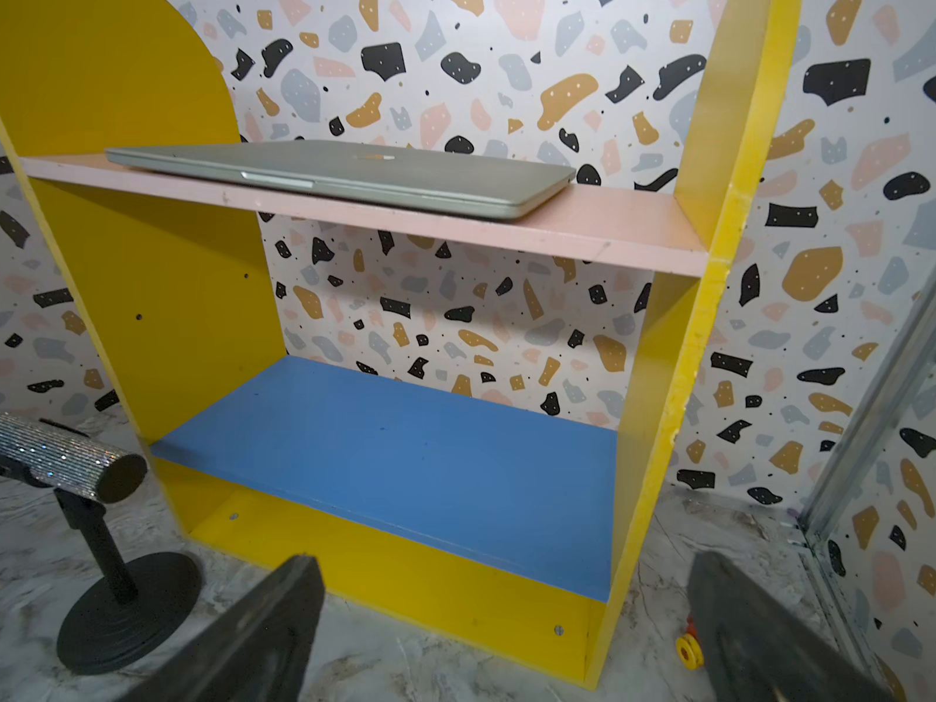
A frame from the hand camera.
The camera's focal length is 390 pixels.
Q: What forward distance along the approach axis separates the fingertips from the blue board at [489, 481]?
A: 0.246 m from the fingertips.
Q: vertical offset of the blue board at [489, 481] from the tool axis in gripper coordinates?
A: It's 0.209 m down in the gripper's frame.
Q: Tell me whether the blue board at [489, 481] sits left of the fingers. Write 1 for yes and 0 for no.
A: 1
